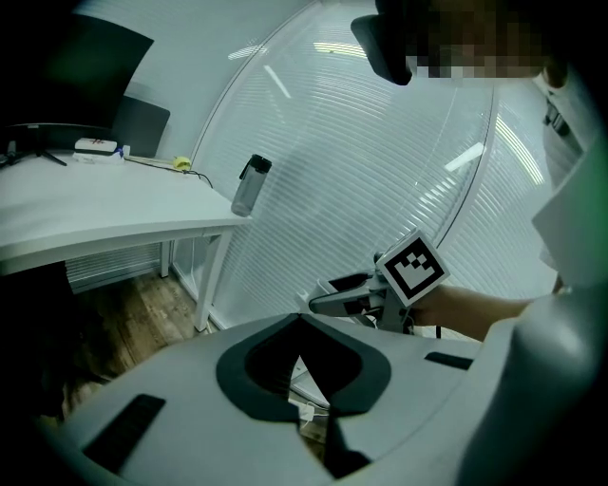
(1) Depth check: which is nearer the camera, the spot at pixel column 432, row 266 or the spot at pixel column 275, row 161?
Solution: The spot at pixel column 432, row 266
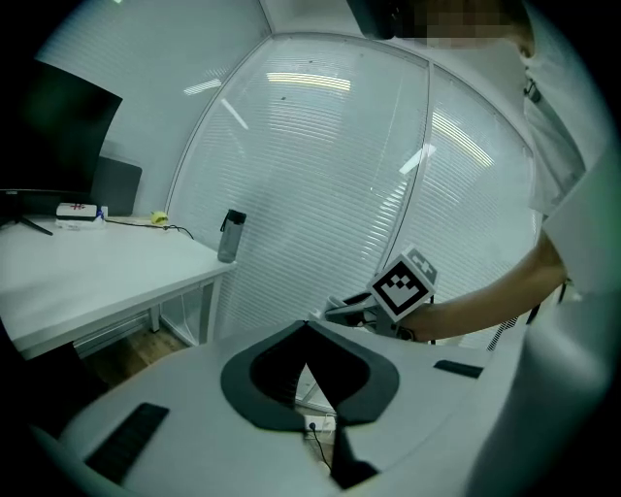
(2) Depth check: which is nearer the camera, the spot at pixel column 245, row 251 or the spot at pixel column 414, row 317?
Solution: The spot at pixel column 414, row 317
